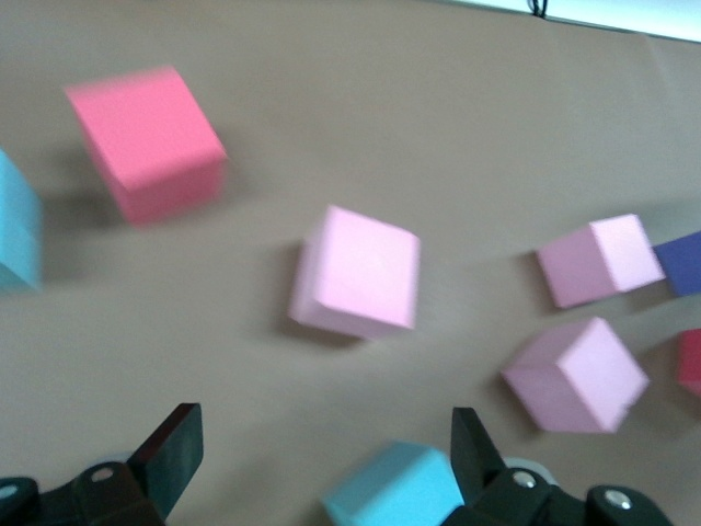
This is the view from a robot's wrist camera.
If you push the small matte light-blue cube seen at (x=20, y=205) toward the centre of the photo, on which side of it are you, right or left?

Left.

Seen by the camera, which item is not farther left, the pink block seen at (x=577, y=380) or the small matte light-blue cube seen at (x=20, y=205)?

The pink block.

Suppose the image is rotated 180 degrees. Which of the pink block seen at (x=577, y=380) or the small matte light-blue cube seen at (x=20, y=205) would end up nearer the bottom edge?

The small matte light-blue cube.

